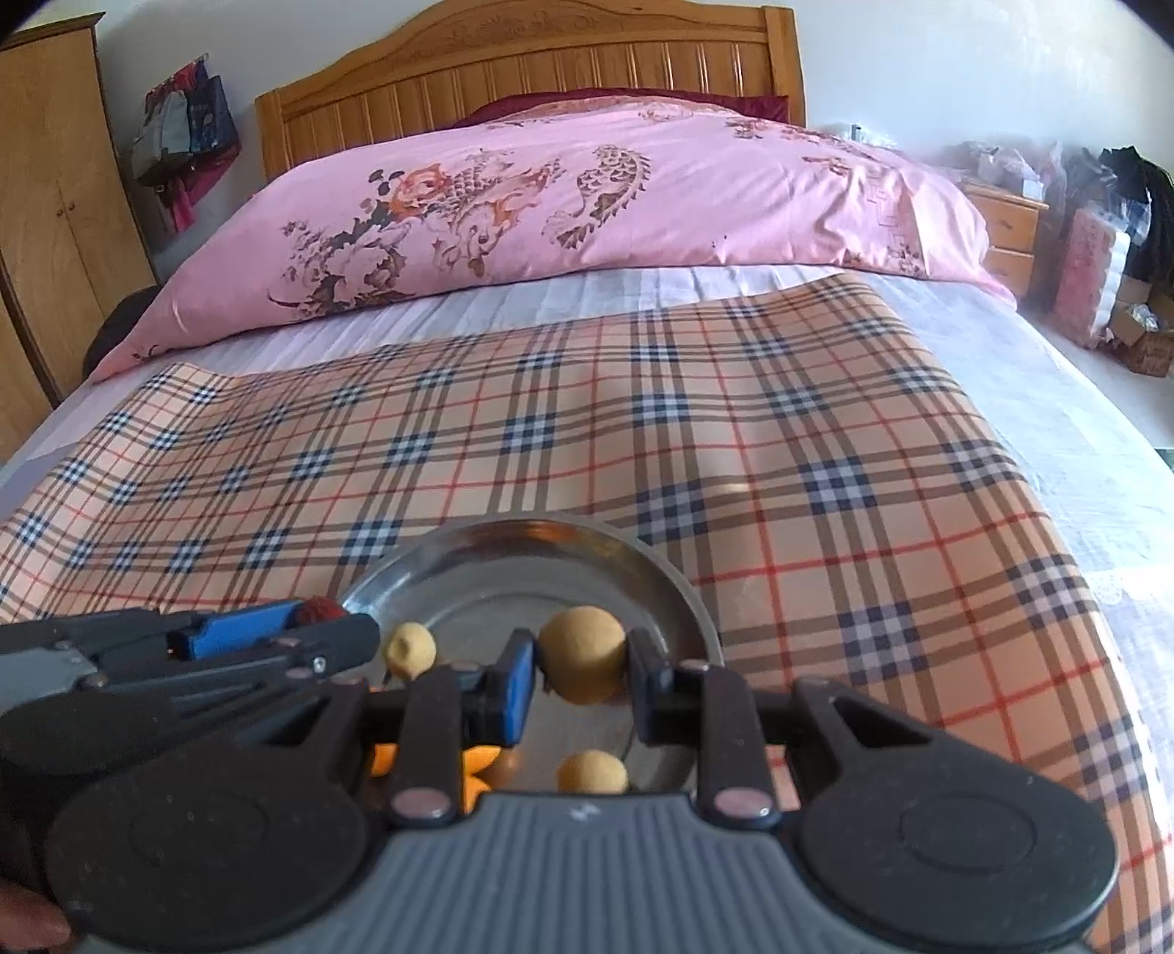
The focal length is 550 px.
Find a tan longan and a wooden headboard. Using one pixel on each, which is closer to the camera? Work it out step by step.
Tan longan: pixel (580, 643), depth ≈ 12.6 cm
Wooden headboard: pixel (462, 54), depth ≈ 132.5 cm
Comparison: 12.6 < 132.5
Closer to the camera: tan longan
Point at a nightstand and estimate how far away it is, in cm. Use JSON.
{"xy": [1012, 216], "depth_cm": 124.7}
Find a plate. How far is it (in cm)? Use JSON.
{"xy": [483, 577], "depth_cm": 30.6}
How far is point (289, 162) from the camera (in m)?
1.53
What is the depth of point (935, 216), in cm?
70.5
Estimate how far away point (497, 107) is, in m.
1.39
